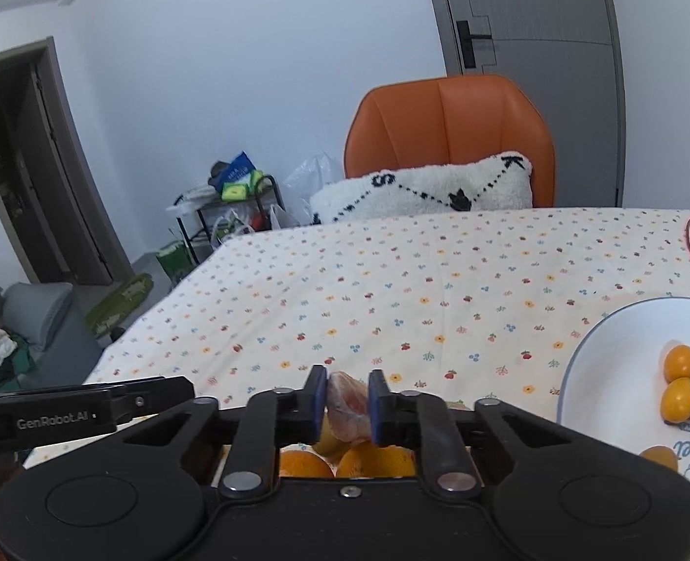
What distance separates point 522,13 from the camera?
116.5 centimetres

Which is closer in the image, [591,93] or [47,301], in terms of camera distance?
[47,301]

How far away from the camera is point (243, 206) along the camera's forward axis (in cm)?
190.6

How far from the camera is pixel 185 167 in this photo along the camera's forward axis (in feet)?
6.83

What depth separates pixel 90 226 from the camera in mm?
2297

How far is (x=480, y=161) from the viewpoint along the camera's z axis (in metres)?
0.73

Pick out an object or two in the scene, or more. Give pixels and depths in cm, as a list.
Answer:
- tabletop (389, 298): 31.8 cm
- glossy white plate (620, 357): 16.9 cm
- pale peeled citrus segment (348, 406): 12.0 cm

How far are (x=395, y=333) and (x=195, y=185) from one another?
2207 mm

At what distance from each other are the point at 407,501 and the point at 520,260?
319 mm

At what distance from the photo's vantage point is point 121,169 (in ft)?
7.26

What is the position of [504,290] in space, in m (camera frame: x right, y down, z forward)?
(0.134, 0.008, 0.289)

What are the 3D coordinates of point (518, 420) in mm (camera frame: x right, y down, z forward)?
(42, 34, 77)

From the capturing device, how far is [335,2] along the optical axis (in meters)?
1.37

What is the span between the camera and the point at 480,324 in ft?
0.86

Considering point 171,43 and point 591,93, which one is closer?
point 591,93

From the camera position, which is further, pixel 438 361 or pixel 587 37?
pixel 587 37

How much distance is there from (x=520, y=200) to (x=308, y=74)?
1383 mm

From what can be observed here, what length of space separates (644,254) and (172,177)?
244.6cm
